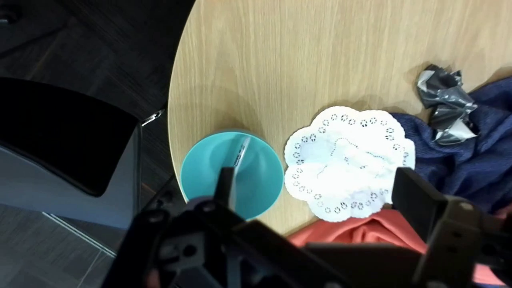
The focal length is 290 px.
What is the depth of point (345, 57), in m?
0.481
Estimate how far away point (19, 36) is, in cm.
107.7
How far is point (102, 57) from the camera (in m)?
1.139
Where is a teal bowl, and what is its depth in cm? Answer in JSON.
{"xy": [260, 175], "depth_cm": 54.3}
